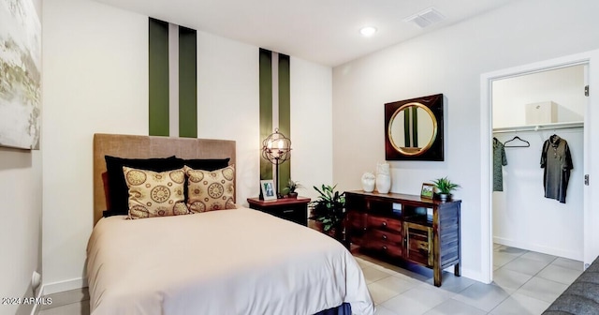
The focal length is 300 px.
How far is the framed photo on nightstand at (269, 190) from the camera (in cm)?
370.9
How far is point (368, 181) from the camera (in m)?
3.764
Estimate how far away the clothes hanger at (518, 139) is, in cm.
396.5
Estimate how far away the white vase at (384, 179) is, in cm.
361.7
